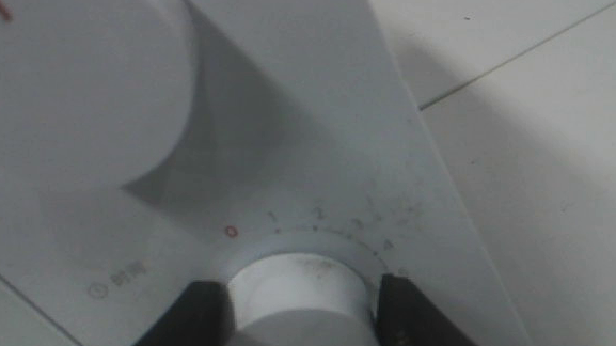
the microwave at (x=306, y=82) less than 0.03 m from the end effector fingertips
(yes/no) No
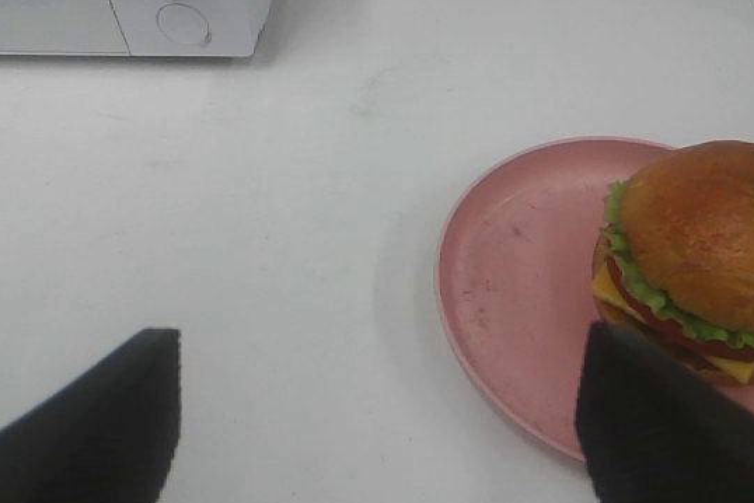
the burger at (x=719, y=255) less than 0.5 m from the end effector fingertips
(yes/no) Yes
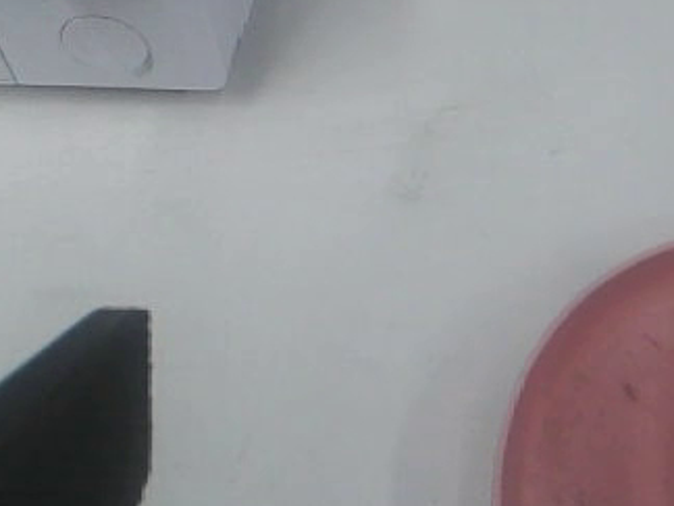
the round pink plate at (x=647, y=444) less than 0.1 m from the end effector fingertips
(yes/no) No
